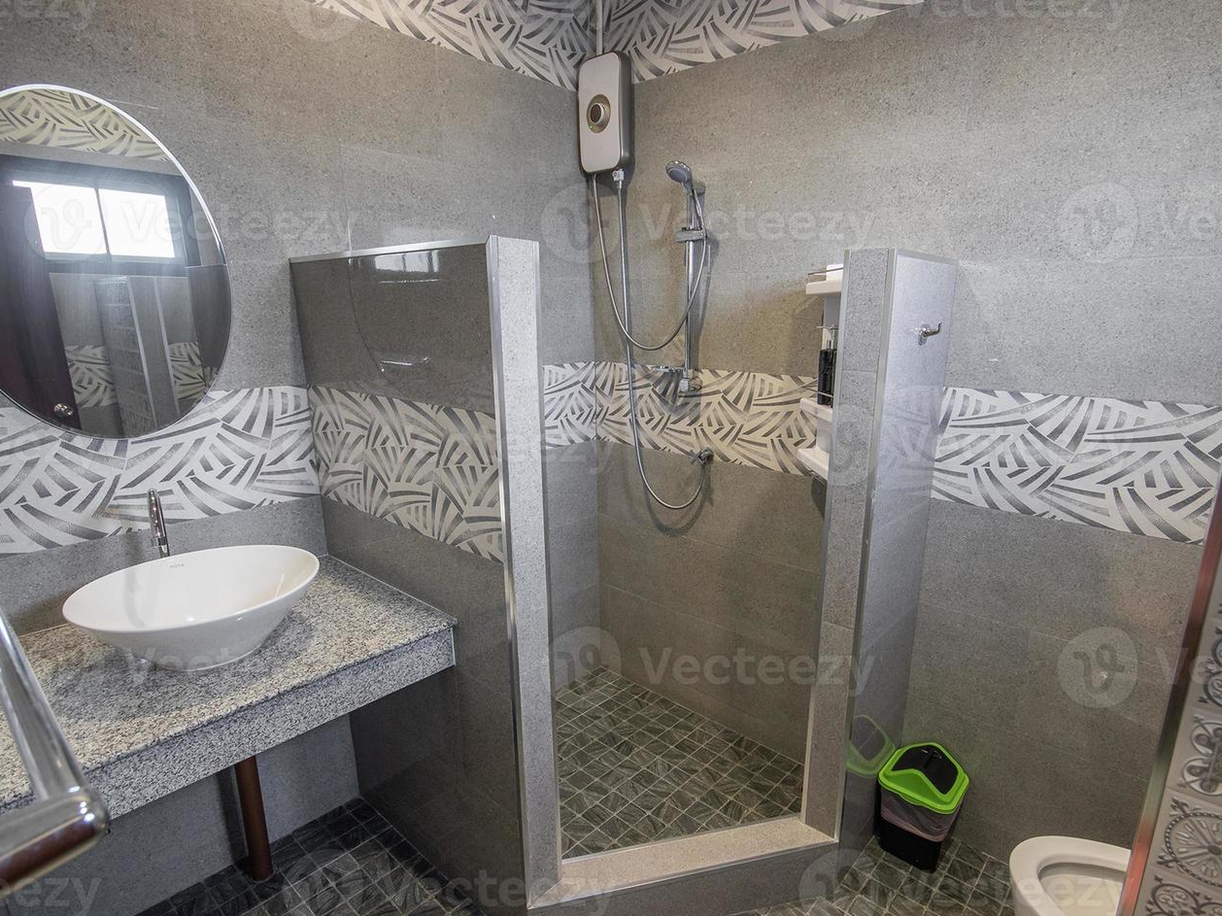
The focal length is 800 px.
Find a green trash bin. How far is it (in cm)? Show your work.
Pixel: (920, 802)
Edge pixels: (908, 863), (929, 743)
Size in pixels = √((929 − 908)² + (863 − 743)²) = 122 px
Physical size ≈ 30.1 cm
Depth = focal length × physical size / size in pixels = 800 × 30.1 / 122 = 197.4 cm
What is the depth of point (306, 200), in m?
1.888
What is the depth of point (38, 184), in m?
1.581
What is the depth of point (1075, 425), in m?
1.769
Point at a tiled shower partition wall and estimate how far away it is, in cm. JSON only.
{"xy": [428, 530], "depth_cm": 174.9}
